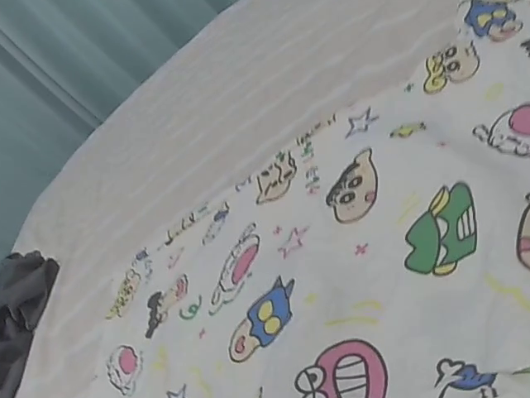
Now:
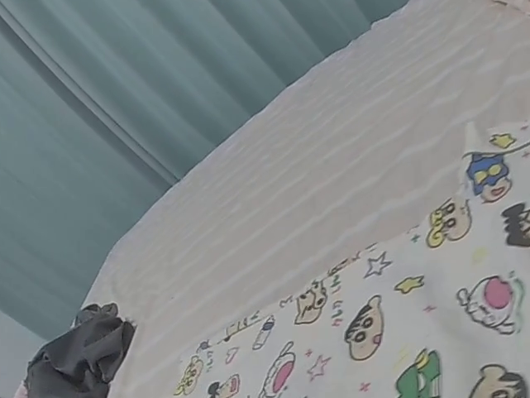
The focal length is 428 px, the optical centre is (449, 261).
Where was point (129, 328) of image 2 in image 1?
[53, 265]
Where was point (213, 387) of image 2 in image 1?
[154, 298]
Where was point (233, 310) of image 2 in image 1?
[175, 213]
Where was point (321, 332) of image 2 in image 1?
[292, 204]
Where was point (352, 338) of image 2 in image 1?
[336, 200]
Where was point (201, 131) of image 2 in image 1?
[128, 71]
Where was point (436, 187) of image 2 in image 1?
[423, 46]
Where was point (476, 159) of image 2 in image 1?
[476, 5]
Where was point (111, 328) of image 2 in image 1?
[32, 268]
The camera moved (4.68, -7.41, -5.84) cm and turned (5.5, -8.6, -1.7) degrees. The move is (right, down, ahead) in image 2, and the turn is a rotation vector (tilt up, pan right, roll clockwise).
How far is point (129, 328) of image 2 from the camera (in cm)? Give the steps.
In image 1: (53, 265)
Lens distortion: too large to triangulate
Depth ≈ 64.8 cm
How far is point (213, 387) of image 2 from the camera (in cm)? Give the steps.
In image 1: (154, 298)
Lens distortion: too large to triangulate
Depth ≈ 40.5 cm
